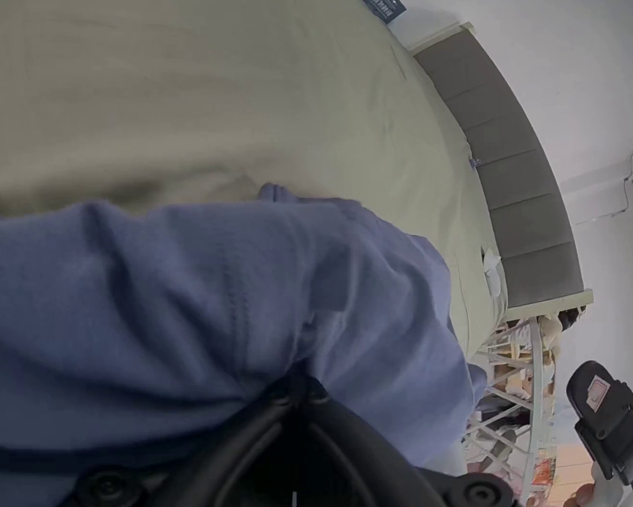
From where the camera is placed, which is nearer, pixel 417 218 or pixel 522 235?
pixel 417 218

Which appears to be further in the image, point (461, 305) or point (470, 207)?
point (470, 207)

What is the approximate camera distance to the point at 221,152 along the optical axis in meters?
0.116

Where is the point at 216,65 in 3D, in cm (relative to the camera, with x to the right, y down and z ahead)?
(-5.3, -10.5, 12.0)

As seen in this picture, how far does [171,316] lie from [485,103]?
3.686 ft

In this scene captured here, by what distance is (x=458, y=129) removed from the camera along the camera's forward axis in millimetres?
789

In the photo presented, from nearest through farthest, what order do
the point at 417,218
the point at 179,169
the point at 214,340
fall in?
the point at 214,340, the point at 179,169, the point at 417,218

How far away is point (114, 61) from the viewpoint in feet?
0.246

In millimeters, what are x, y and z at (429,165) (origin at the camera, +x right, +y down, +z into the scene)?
(187, -146, 411)

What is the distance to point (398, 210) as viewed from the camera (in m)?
0.255

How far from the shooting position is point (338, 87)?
22.6 centimetres

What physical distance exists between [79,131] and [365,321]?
13.1 centimetres

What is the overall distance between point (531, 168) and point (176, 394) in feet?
3.362

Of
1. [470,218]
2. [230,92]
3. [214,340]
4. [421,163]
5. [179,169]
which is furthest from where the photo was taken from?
[470,218]

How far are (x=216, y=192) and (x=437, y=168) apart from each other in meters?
0.446

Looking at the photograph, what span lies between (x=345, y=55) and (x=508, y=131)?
2.621ft

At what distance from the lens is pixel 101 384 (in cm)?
5.5

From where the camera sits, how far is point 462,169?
662mm

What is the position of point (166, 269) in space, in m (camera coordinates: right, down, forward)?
(-0.043, 0.004, 0.070)

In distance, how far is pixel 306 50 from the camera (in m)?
0.202

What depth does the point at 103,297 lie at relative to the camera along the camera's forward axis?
2.37 inches

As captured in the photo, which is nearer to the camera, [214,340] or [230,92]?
[214,340]

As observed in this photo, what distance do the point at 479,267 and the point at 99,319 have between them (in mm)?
652
